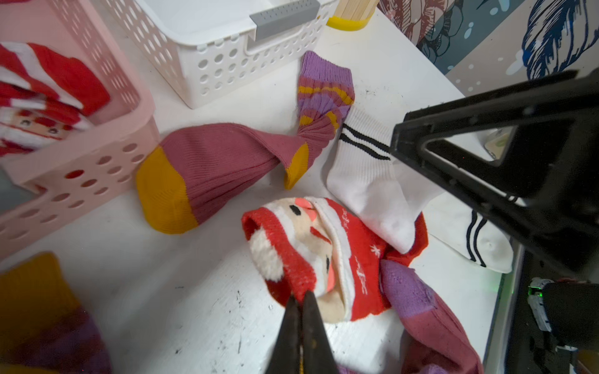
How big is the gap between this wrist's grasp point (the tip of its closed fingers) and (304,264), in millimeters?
16

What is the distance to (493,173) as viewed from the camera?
129mm

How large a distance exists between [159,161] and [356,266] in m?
0.165

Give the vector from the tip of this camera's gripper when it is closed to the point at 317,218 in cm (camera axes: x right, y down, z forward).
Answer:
(1.2, -2.9, 3.9)

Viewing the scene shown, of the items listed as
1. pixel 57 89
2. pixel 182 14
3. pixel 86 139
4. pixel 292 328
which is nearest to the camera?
pixel 292 328

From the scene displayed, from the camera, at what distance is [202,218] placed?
175mm

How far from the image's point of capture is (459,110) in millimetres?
88

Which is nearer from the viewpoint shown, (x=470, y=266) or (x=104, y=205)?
(x=104, y=205)

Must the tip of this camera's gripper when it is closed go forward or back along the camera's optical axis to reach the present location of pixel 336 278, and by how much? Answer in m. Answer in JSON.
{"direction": "forward", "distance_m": 0.023}

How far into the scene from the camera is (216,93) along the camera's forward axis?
8.40 inches

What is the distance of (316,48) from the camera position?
12.01 inches

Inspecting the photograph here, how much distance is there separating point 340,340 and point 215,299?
112mm

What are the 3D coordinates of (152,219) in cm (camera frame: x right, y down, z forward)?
(-10.2, 2.4, 14.7)

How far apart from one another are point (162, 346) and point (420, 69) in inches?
19.17

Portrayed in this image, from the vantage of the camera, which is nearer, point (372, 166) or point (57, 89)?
point (57, 89)

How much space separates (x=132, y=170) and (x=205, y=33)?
0.345ft

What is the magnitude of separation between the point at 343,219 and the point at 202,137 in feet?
0.410

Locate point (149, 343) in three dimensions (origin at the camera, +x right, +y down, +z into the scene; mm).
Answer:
(-102, 104, 144)

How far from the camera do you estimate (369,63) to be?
33.2 centimetres

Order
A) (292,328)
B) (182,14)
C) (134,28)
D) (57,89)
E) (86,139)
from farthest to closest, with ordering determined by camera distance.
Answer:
1. (182,14)
2. (134,28)
3. (57,89)
4. (86,139)
5. (292,328)

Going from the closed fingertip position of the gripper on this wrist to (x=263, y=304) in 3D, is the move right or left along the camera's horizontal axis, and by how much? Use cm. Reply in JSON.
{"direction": "left", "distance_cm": 2.9}

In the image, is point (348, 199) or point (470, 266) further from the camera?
point (470, 266)

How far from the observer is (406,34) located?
460mm

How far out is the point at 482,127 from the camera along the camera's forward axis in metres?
0.083

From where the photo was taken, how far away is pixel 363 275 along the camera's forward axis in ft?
0.559

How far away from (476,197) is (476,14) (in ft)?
1.549

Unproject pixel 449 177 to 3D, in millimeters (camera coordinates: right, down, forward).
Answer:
(69, -2, 95)
